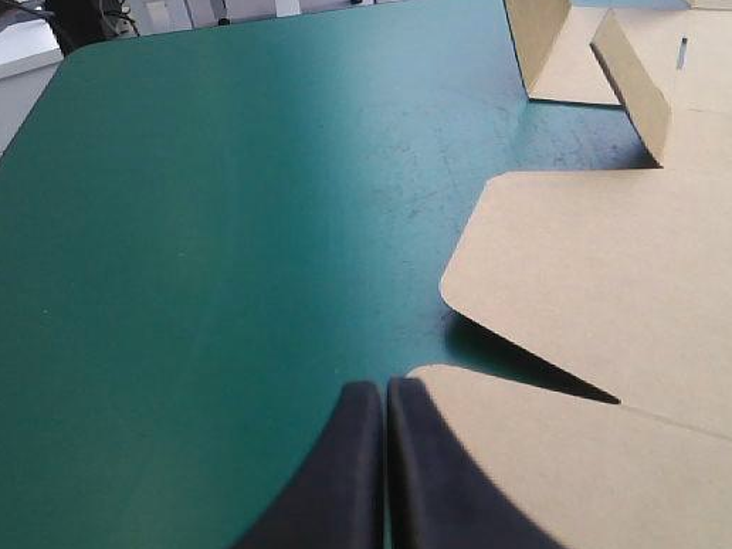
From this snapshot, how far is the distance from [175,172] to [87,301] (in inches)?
5.08

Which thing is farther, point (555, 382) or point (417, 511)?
point (555, 382)

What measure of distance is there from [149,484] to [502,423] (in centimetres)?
15.6

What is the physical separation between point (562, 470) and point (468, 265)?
0.131m

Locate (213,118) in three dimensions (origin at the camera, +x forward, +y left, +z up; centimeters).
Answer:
(54.4, 11.9, 12.2)

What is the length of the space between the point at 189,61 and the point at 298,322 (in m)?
0.355

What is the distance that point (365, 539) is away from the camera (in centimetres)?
7.4

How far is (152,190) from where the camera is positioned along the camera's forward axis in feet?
1.562

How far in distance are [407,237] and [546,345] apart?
4.39 inches

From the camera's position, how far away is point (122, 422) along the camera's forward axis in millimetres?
334

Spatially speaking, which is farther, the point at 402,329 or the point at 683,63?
the point at 683,63

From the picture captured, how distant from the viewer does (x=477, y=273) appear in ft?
1.270

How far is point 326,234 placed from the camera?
0.425m

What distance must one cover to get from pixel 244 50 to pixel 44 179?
0.737ft

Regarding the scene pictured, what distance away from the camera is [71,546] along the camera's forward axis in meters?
0.291

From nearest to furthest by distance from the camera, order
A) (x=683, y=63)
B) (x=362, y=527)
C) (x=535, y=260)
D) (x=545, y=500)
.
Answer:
(x=362, y=527)
(x=545, y=500)
(x=535, y=260)
(x=683, y=63)

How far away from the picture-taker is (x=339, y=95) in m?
0.554

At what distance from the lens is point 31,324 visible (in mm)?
389

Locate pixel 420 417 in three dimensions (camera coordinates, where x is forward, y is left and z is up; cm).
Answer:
(10.2, -0.8, -2.1)

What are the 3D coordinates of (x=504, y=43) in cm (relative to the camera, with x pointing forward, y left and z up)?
(59.9, -11.9, 20.0)

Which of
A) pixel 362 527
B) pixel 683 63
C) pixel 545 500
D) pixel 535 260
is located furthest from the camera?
pixel 683 63

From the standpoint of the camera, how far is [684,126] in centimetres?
47.2

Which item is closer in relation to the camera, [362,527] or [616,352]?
[362,527]
